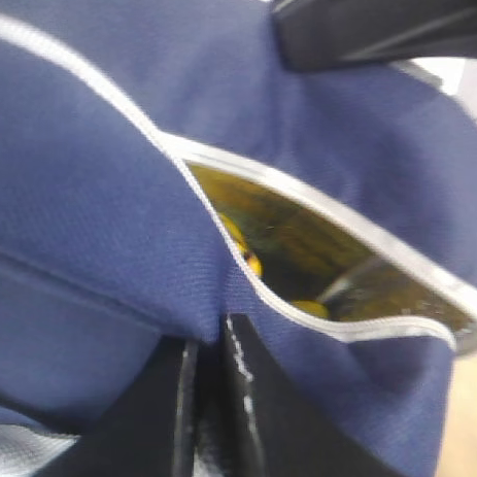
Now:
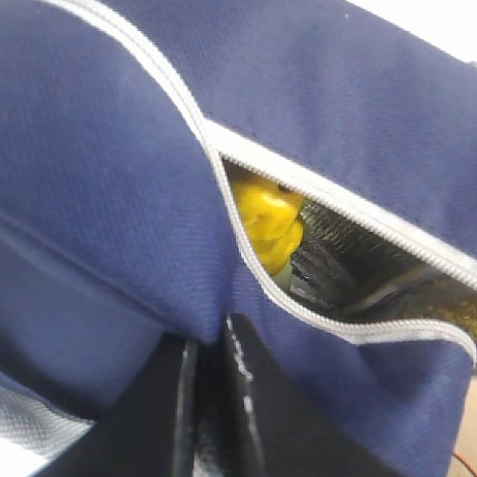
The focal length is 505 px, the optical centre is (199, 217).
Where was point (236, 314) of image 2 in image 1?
moved
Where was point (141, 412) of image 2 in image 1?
on the gripper
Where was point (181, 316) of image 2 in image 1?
moved
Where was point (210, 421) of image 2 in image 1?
on the gripper
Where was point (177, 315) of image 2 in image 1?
moved
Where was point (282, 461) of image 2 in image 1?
on the gripper
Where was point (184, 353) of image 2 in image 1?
on the gripper
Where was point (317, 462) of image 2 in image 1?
on the gripper
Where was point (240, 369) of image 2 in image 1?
on the gripper
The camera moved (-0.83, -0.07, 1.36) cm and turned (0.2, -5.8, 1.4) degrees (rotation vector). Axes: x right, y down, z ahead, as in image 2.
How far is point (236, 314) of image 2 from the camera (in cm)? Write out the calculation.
Same point in image 1: it moved, so can't triangulate
Estimated depth ~ 11.3 cm
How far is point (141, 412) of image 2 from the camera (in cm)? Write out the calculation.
Same point in image 1: it moves with the camera, so can't triangulate
Estimated depth ~ 7.8 cm
